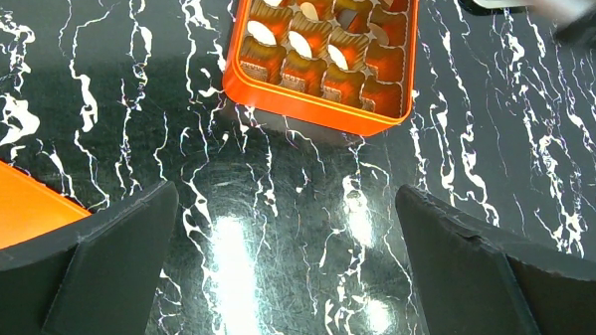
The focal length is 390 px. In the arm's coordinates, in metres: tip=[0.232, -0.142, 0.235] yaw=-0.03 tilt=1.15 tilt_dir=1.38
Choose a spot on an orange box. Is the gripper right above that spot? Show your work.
Orange box: at (335, 5)
Where the gripper would land: (205, 224)
Offset right in the picture ≈ 0.121 m
Offset up in the picture ≈ 0.240 m
Picture right, in the arm's axes = (cos(yaw), sin(yaw)) = (cos(-0.03), sin(-0.03)) = (1.000, -0.030)
Picture up, in the arm's axes = (-sin(yaw), cos(yaw)) = (0.030, 1.000)
Move = offset right × picture right + offset up × picture up = 0.121 × (1.000, -0.030) + 0.240 × (0.030, 1.000) = (0.128, 0.236) m
Target = tip + move = (0.232, -0.142) + (0.128, 0.236) = (0.360, 0.094) m
Distance to move = √(0.128² + 0.236²) = 0.268 m
Lined up (within 0.02 m)? 0.268 ≥ 0.02, so no
